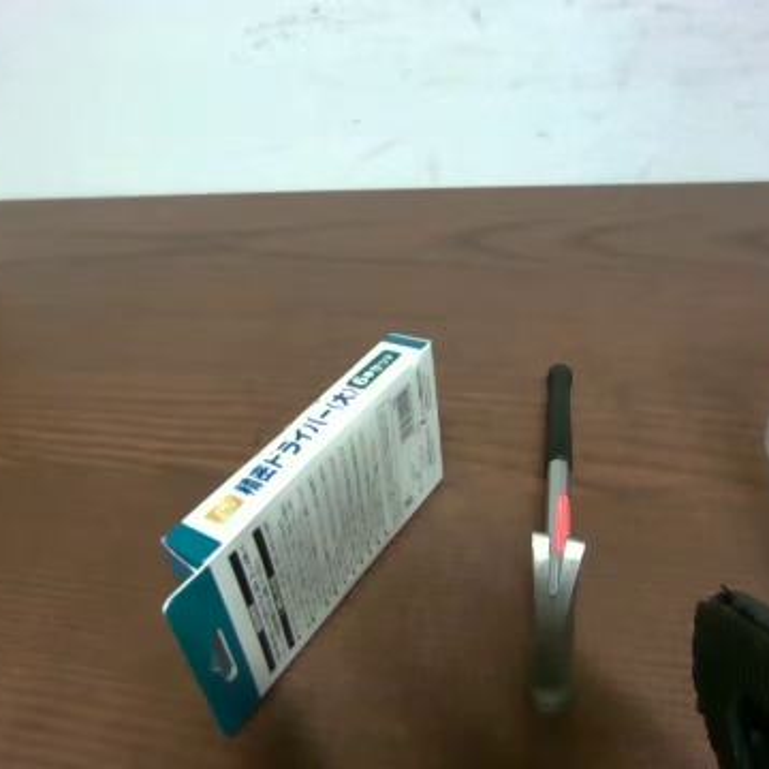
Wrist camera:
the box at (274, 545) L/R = Left
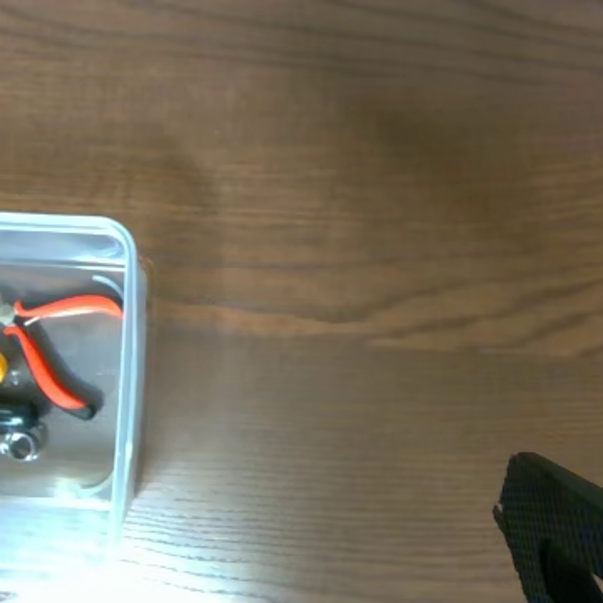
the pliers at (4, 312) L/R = Left
